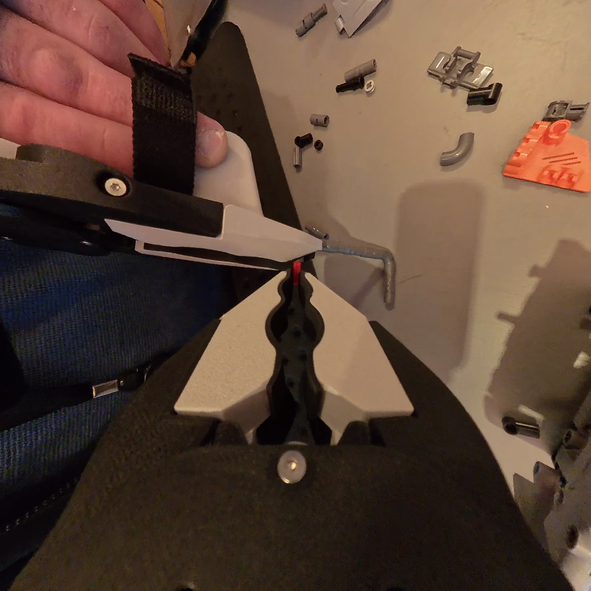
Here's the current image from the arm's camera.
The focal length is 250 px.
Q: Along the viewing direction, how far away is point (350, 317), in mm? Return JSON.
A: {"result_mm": 95}
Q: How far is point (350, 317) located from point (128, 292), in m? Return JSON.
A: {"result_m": 0.193}
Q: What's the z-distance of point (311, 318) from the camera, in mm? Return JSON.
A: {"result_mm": 102}
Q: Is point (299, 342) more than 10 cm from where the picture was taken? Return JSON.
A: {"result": true}
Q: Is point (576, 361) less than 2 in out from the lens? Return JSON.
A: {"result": false}
